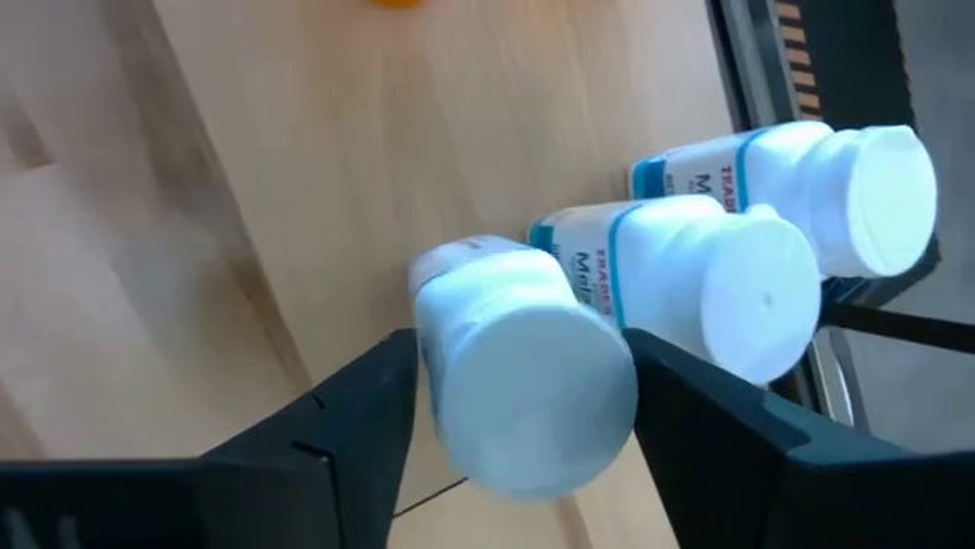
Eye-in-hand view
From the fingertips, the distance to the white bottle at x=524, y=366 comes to 2.1 cm.
